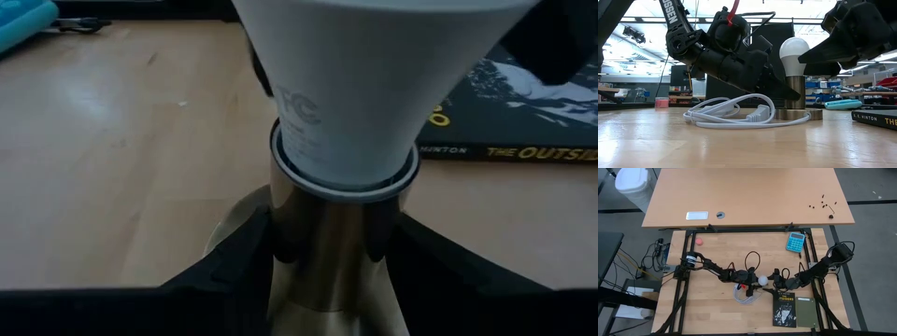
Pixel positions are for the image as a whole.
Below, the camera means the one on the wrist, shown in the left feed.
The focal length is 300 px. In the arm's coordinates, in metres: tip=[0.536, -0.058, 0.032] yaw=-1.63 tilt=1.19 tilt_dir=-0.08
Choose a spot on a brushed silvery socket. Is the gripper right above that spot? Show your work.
Brushed silvery socket: pixel (326, 252)
Where the gripper would land: (321, 270)
Error right in the image ~ -0.004 m
Error up in the image ~ -0.022 m (as if seen from straight overhead; perspective puts the point's pixel above the landing spot)
Image right, in the arm's axes = (cos(yaw), sin(yaw)) = (cos(-1.63), sin(-1.63)) = (-0.059, -0.998)
Image up, in the arm's axes = (-sin(yaw), cos(yaw)) = (0.998, -0.059)
Move = error right * image right + error up * image up = -0.004 * (-0.059, -0.998) + (-0.022) * (0.998, -0.059) = (-0.022, 0.005) m
New position = tip + move = (0.536, -0.058) + (-0.022, 0.005) = (0.514, -0.053) m
Length of the move = sqrt((-0.022)**2 + 0.005**2) = 0.023 m
Lined up (within 0.02 m)? 0.023 >= 0.02, so no
